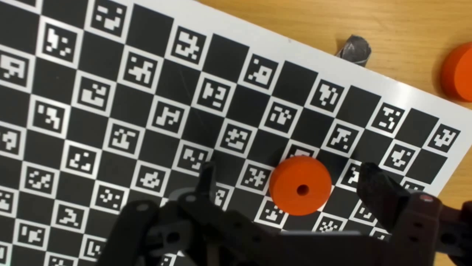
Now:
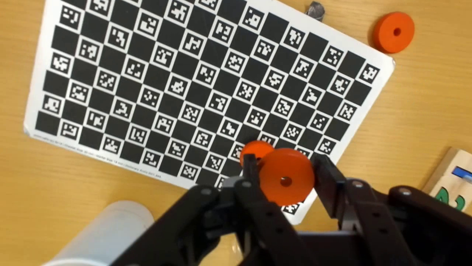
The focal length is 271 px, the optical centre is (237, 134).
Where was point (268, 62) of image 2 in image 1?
[288, 135]
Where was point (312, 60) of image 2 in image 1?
[355, 126]
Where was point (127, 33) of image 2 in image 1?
[62, 109]
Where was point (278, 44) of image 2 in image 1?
[303, 107]
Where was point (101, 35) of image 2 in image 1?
[21, 115]
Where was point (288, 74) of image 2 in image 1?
[319, 148]
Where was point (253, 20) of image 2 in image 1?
[260, 75]
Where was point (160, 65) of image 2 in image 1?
[119, 152]
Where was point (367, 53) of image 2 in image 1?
[440, 110]
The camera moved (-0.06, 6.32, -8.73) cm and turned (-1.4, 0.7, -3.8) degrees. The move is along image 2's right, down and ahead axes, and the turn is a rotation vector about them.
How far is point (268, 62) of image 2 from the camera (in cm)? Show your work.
In image 1: (288, 135)
Lens distortion: small
Corrected for the turn = (288, 135) rotated by (1.4, -0.7, 3.8) degrees = (285, 132)
Shift in y = 132 - 62 = 70 px
Pixels from centre = 132 - 134 = -2 px
Depth = (focal length × move down - pixels from centre × move ahead) / shift = (271 × 6.32 - (-2) × (-8.73)) / 70 = (1712.72 - 17.46) / 70 = 1695.26 / 70 = 24.2 cm
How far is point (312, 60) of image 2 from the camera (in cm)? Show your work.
In image 1: (355, 126)
Lens distortion: small
Corrected for the turn = (355, 126) rotated by (1.4, -0.7, 3.8) degrees = (352, 127)
Shift in y = 127 - 60 = 67 px
Pixels from centre = 127 - 134 = -7 px
Depth = (focal length × move down - pixels from centre × move ahead) / shift = (271 × 6.32 - (-7) × (-8.73)) / 67 = (1712.72 - 61.11) / 67 = 1651.61 / 67 = 24.7 cm
